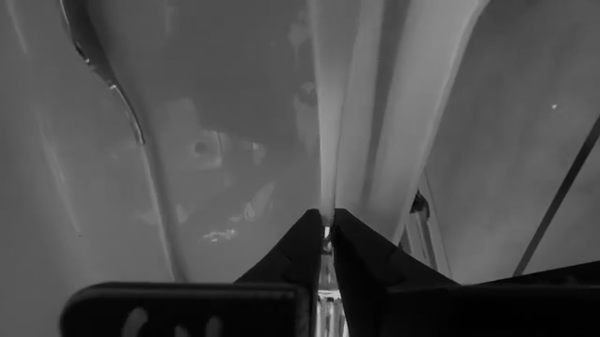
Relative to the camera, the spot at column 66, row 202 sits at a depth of 12.5 cm.
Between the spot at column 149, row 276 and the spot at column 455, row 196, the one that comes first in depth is the spot at column 149, row 276.
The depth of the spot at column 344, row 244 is 8.3 cm.
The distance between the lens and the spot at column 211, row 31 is 10.4 cm.
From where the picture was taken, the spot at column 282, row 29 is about 10.8 cm away.
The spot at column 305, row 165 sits 13.7 cm from the camera.
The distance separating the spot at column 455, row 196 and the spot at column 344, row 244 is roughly 12.5 cm.
